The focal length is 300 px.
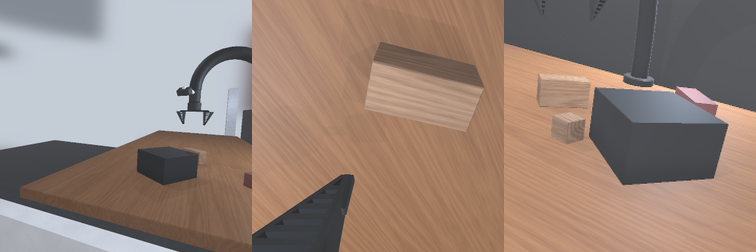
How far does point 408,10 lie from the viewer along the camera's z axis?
0.270 m

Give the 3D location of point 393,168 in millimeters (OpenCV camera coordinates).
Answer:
(19, 52, 369)

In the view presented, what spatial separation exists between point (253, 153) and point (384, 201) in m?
0.170

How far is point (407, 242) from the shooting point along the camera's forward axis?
0.439 m

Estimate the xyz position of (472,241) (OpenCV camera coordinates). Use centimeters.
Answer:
(13.5, 16.6, 42.2)

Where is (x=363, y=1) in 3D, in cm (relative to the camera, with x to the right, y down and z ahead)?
(-1.2, -11.1, 27.2)

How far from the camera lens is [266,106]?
344 mm

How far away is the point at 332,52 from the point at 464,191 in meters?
0.230

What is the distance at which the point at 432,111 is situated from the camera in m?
0.259

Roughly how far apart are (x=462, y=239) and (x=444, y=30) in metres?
0.297

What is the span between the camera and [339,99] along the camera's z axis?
32.8 cm

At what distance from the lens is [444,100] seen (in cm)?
25.2

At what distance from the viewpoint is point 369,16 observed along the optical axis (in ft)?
0.912

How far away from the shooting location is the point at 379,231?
0.432 meters

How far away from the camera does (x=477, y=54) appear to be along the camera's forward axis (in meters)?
0.282
